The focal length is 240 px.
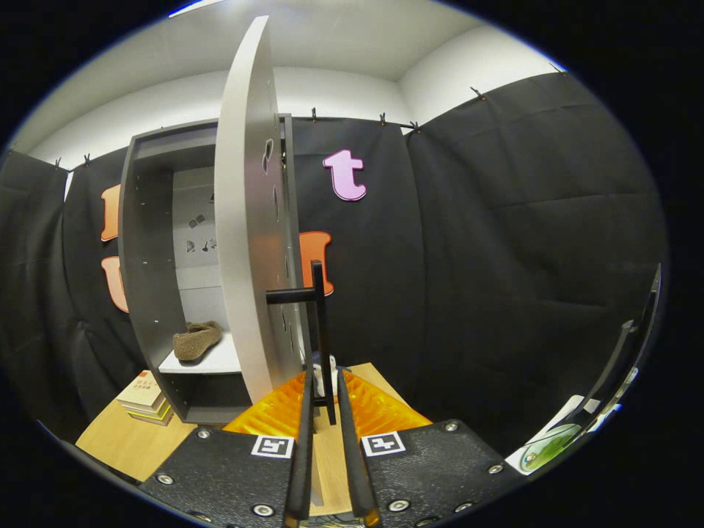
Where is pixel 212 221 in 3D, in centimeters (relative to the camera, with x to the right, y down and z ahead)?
(-42.4, -15.8, 64.0)

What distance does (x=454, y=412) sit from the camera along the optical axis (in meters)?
0.892

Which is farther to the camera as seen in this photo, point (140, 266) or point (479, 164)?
point (479, 164)

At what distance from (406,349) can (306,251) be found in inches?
27.87

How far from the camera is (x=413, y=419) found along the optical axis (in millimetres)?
78

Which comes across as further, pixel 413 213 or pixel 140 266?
pixel 413 213

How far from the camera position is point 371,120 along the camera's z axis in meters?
1.025

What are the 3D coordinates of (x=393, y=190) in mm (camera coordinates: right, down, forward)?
(197, -385, 1046)

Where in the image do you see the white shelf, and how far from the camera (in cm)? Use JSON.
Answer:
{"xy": [210, 361], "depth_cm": 41.8}

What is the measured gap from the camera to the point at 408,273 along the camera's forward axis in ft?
3.499

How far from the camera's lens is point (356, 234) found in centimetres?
101.7

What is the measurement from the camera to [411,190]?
1065 mm

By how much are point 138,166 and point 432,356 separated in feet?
4.536

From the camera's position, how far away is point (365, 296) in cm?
103.1

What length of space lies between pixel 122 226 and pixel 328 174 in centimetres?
84.3

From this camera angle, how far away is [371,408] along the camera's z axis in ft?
0.299

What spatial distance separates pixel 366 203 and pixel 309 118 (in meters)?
0.574
